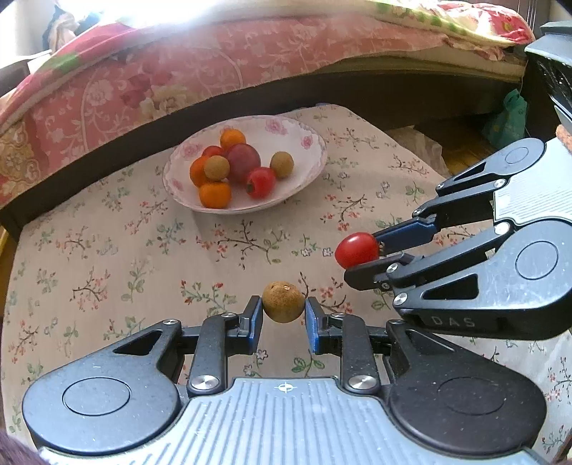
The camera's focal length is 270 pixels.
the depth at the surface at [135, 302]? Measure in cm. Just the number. 20.7
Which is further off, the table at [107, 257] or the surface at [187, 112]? surface at [187, 112]
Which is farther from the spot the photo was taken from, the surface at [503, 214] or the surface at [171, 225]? surface at [171, 225]
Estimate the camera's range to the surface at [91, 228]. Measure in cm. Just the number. 26.8
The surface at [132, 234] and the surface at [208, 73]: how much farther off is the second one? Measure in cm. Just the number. 6.0
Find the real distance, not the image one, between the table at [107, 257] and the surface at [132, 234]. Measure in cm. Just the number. 3.8
